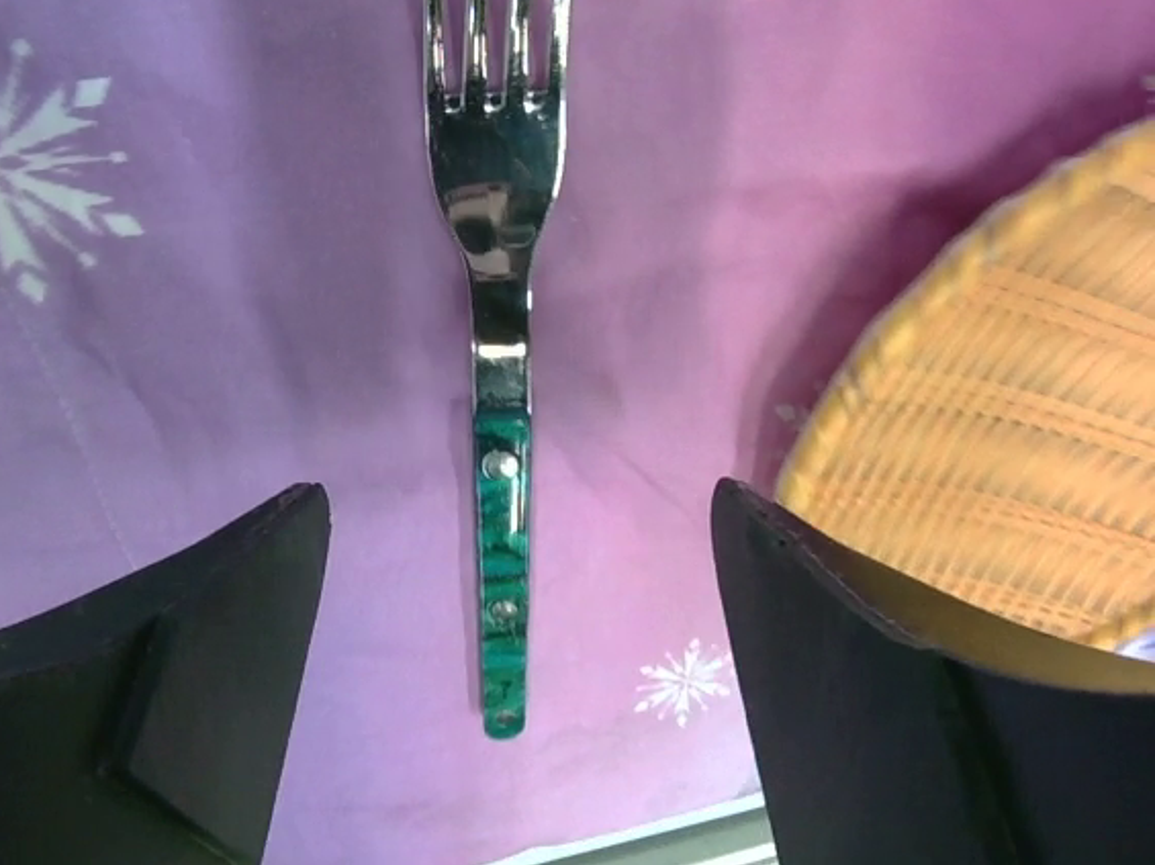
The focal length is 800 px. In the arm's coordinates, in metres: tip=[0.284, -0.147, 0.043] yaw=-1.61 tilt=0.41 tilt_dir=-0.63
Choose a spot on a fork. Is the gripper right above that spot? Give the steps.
Fork: pixel (501, 420)
Going straight down, the gripper lands at: (492, 440)
Offset right in the picture ~ 0.002 m
Offset up in the picture ~ 0.004 m
Picture right, in the arm's axes = (cos(yaw), sin(yaw)) = (cos(-1.61), sin(-1.61)) = (-0.039, -0.999)
Picture up, in the arm's axes = (-sin(yaw), cos(yaw)) = (0.999, -0.039)
Move = offset right * picture right + offset up * picture up = 0.002 * (-0.039, -0.999) + 0.004 * (0.999, -0.039) = (0.004, -0.002) m
Target = tip + move = (0.284, -0.147) + (0.004, -0.002) = (0.288, -0.149) m
Length of the move = sqrt(0.004**2 + (-0.002)**2) = 0.004 m
Lined up (within 0.02 m)? 0.004 < 0.02, so yes
